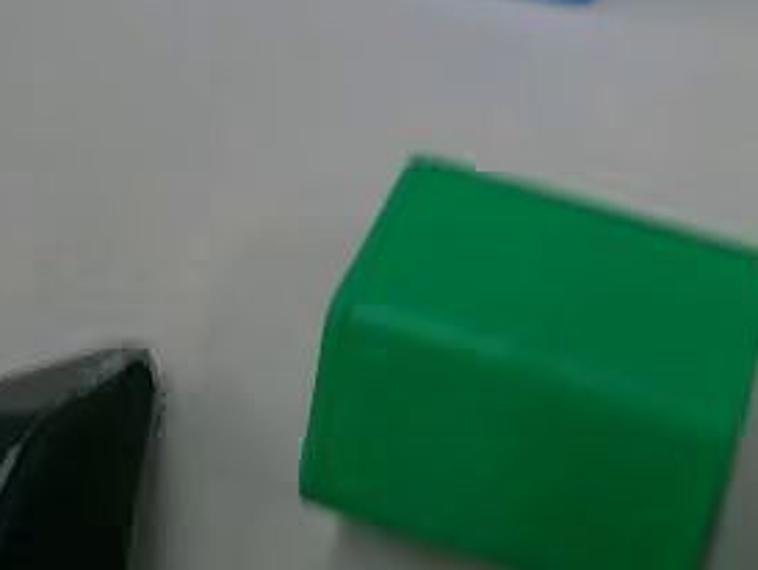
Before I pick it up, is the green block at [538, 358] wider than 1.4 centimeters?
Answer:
yes
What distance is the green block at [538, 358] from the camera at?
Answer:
approx. 7.6 centimeters
